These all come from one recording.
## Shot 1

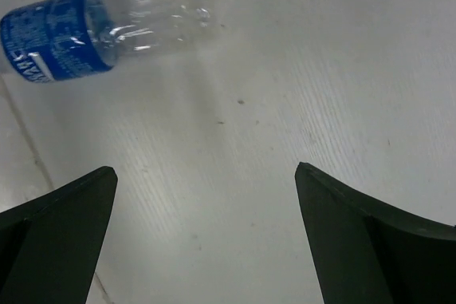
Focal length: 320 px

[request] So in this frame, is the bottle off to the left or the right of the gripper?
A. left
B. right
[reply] A. left
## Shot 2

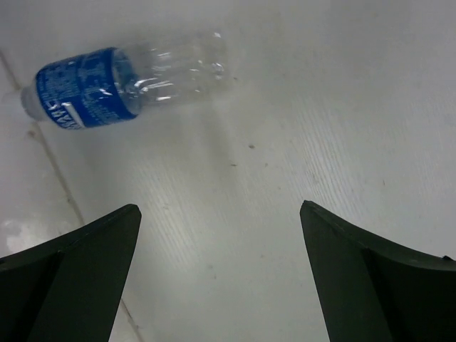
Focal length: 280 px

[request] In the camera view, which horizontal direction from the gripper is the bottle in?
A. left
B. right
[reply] A. left
